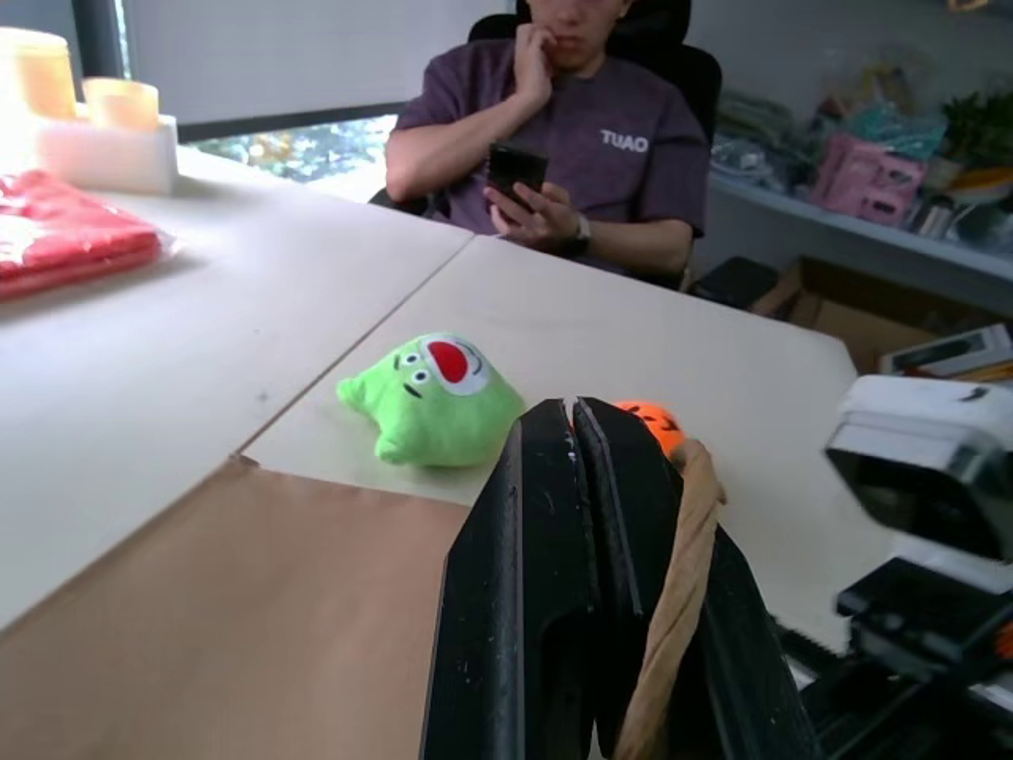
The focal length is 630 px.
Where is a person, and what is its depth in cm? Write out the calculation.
Pixel: (556, 133)
Edge pixels: (423, 79), (708, 161)
Size in pixels = √((708 - 423)² + (161 - 79)²) = 297 px
True size ≈ 51.1 cm
Distance from the camera = focal length × true size / size in pixels = 630 × 51.1 / 297 = 108.4 cm
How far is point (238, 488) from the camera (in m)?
0.307
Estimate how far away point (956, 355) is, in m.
1.280
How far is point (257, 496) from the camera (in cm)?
30.6
